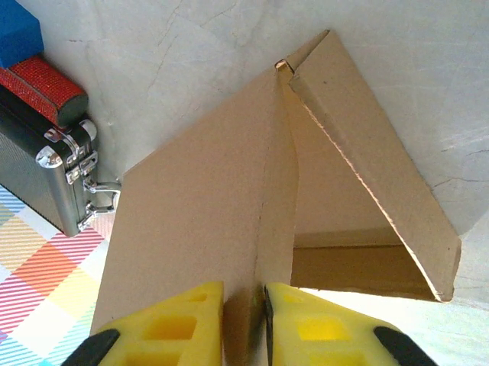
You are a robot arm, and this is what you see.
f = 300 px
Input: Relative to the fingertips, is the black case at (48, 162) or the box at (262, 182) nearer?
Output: The box
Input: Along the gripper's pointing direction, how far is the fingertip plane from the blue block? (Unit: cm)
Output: 19.3 cm
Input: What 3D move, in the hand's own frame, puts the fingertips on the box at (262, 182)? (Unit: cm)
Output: 0.6 cm right / 2.3 cm up / 3.3 cm forward
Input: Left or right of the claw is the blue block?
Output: Left
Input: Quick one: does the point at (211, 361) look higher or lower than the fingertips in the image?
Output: Lower
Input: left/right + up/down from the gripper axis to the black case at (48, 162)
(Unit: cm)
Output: 17.8 cm left / 2.9 cm down
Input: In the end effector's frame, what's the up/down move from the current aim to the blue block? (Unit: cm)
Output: 7.2 cm up
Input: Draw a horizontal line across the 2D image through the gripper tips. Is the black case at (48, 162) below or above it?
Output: Above
